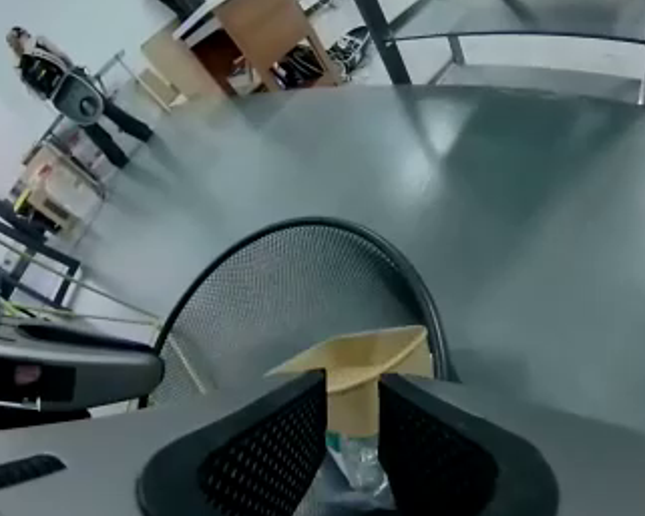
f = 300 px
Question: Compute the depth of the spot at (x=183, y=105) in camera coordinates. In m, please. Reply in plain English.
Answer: It's about 2.46 meters away.

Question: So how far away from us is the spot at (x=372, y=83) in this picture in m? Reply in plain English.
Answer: The depth is 1.48 meters.

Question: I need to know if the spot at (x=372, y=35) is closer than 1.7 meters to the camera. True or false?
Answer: True.

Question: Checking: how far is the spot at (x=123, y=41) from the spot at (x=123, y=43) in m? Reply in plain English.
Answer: About 0.02 meters apart.

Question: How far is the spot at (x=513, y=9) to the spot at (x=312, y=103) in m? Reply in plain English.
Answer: I get 0.68 meters.

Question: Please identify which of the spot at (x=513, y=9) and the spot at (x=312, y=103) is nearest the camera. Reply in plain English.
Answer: Should be the spot at (x=513, y=9).

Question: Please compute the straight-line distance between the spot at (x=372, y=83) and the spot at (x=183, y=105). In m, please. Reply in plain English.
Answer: roughly 1.87 meters

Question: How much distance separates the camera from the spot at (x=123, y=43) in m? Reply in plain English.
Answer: About 2.56 meters from the camera.

